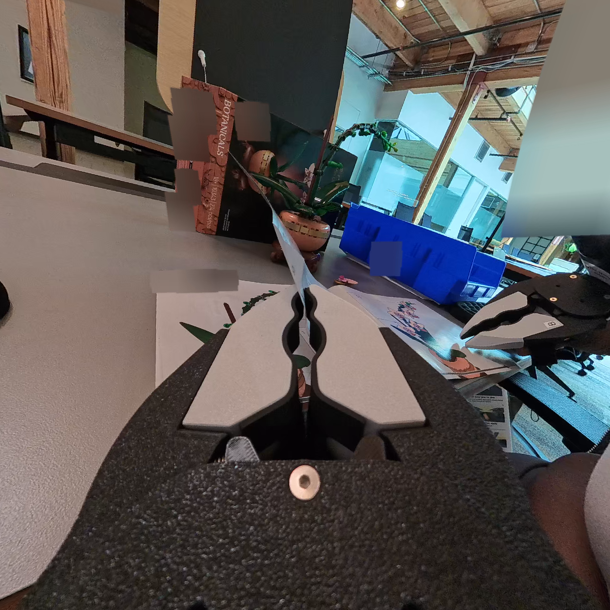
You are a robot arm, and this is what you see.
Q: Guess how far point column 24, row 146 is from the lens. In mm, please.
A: About 2854 millimeters
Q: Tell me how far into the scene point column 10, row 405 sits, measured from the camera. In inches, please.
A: About 4.1 inches
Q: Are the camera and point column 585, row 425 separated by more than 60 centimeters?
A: No
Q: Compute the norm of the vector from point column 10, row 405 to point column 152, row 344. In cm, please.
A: About 6.3 centimeters
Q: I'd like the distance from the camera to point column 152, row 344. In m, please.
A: About 0.160 meters
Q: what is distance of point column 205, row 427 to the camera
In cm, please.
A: About 6.4 centimeters
